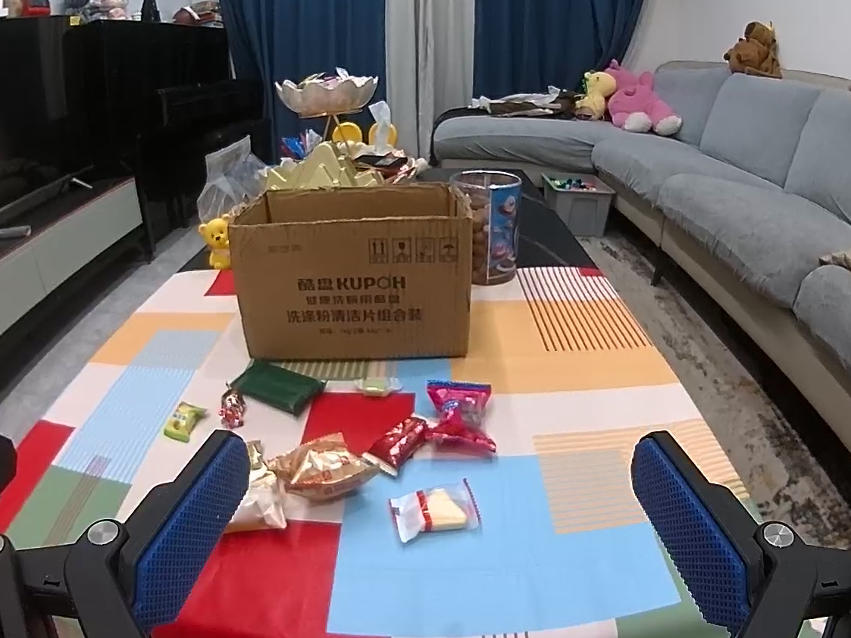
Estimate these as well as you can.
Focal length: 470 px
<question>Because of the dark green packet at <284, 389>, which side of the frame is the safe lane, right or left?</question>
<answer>Right.</answer>
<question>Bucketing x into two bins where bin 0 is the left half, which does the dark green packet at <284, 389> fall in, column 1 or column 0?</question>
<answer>Column 0.</answer>
